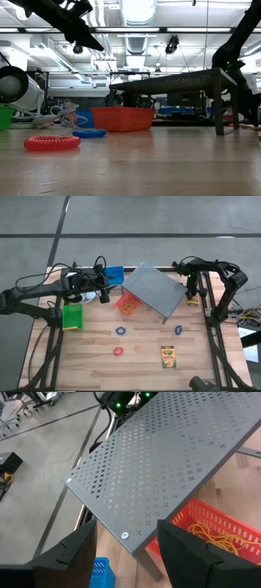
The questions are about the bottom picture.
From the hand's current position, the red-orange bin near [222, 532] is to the right.
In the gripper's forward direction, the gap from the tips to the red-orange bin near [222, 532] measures 14.8cm.
